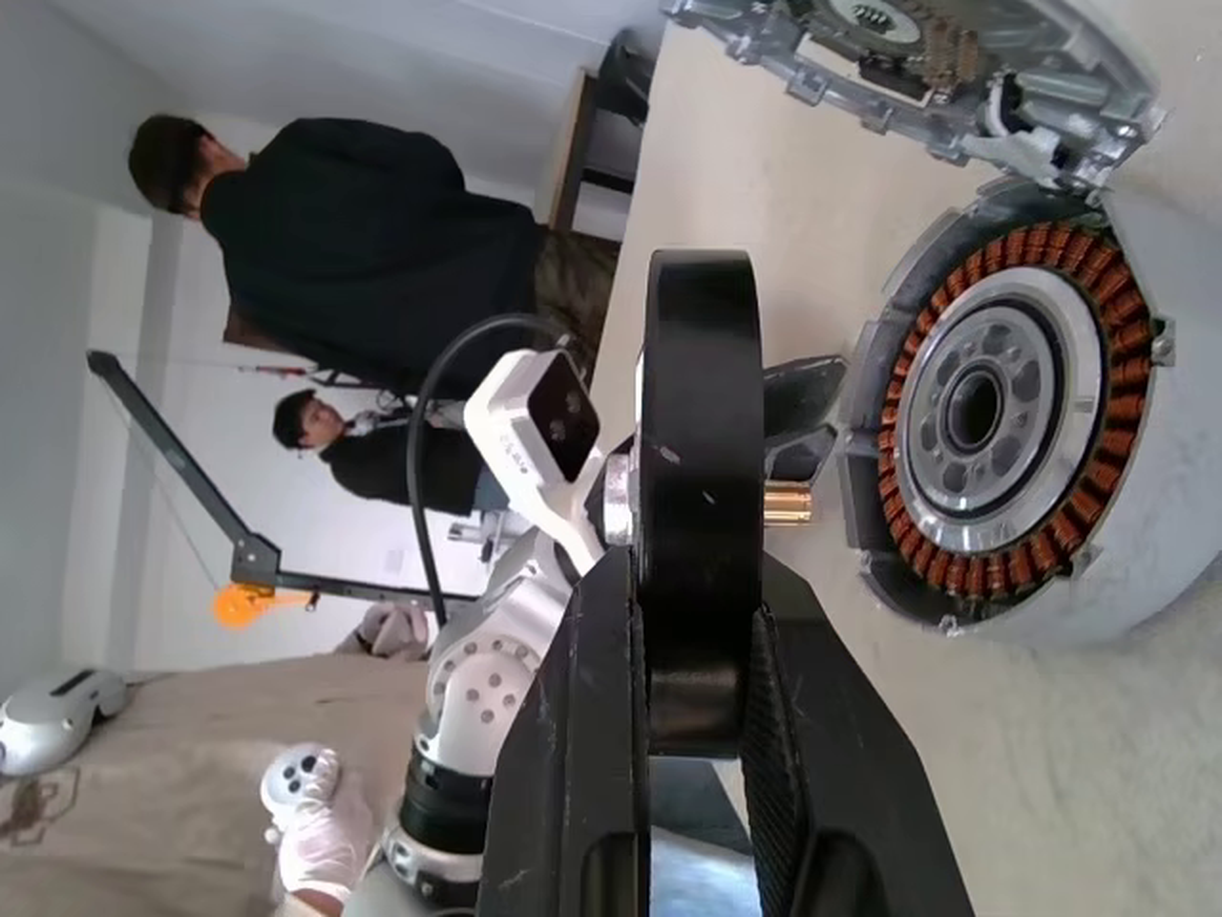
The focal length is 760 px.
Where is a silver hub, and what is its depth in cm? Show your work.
Pixel: (999, 405)
Edges: (955, 551), (1041, 270)
Apparent size = sqrt((1041 - 955)**2 + (551 - 270)**2) = 294 px
Real size ~ 5.9 cm
Distance = focal length * real size / apparent size = 760 * 5.9 / 294 = 15.3 cm
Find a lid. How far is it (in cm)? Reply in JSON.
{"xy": [1024, 86], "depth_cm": 11.1}
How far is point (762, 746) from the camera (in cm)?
7.3
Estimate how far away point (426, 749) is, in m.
0.313
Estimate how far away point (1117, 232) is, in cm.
12.4
